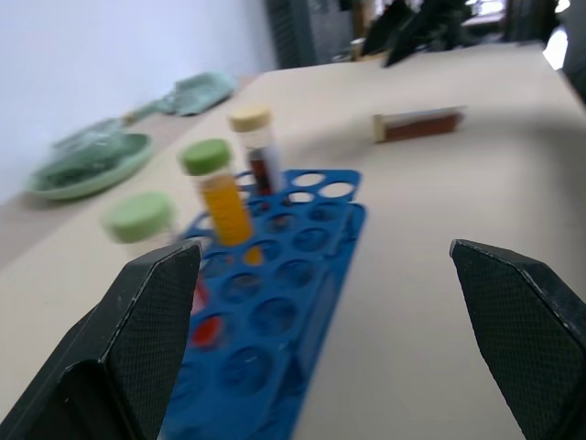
**Tell me how much more distant point <200, 159> is than point <504, 321>. In millimeters, please.**
150

**Camera-to-point <419, 21> range in millimeters?**
351

**please estimate depth for point <552, 401>
In millimeters, please.**
63

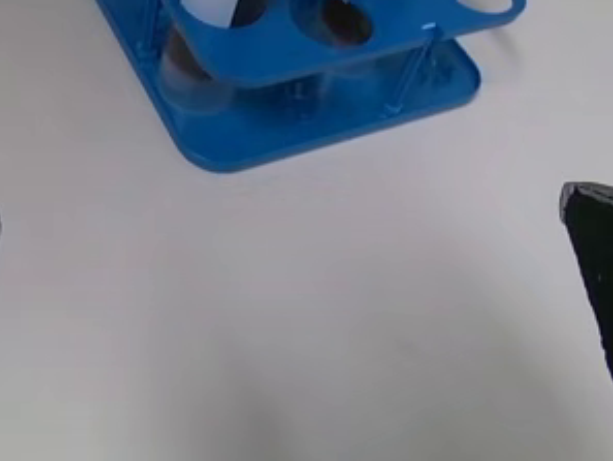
**Camera-to-point <320, 400> range in millimeters?**
233

**please estimate depth for point <195, 29>
In millimeters, please.**
238

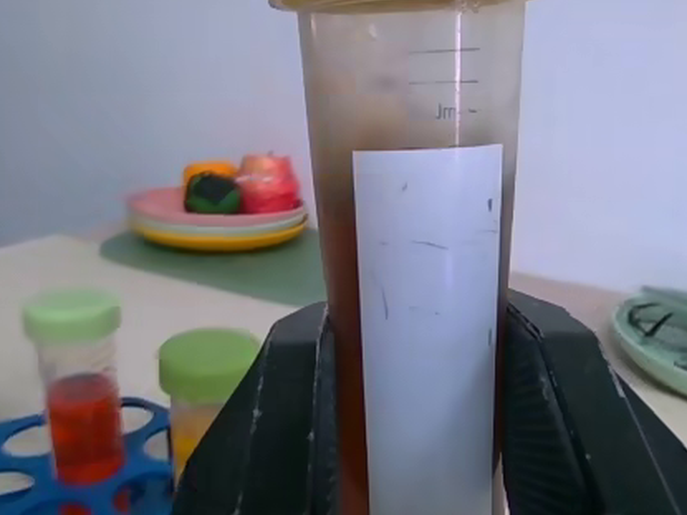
**Camera-to-point <317, 90> range in millimeters?**
81

**please estimate depth for point <270, 419>
In millimeters, please.**
66

